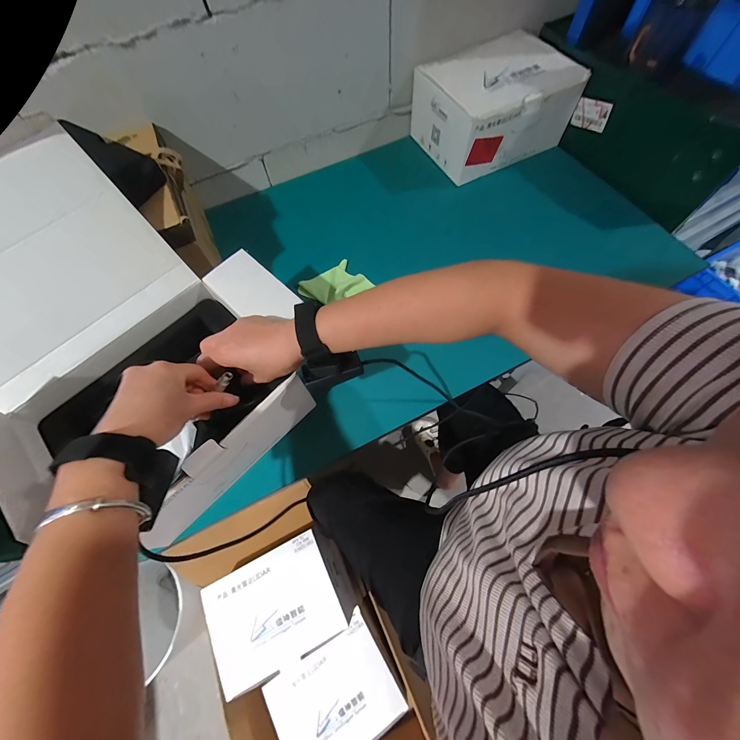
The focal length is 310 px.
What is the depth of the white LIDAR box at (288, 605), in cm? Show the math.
Endpoints: (212, 651), (348, 573)
Physical size: about 36.7 cm
Apparent size = sqrt((348 - 212)^2 + (651 - 573)^2) = 157 px
Depth = focal length * physical size / apparent size = 310 * 36.7 / 157 = 72.5 cm
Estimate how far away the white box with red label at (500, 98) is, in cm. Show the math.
Endpoints: (415, 141), (590, 70)
Physical size: about 40.0 cm
Apparent size = sqrt((590 - 415)^2 + (141 - 70)^2) = 189 px
Depth = focal length * physical size / apparent size = 310 * 40.0 / 189 = 65.6 cm
